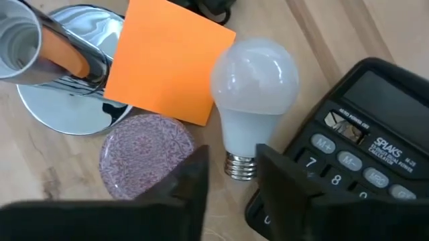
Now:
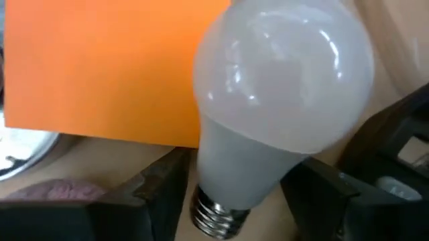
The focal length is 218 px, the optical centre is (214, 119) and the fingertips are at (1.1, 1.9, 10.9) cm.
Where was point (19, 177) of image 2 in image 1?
[113, 126]
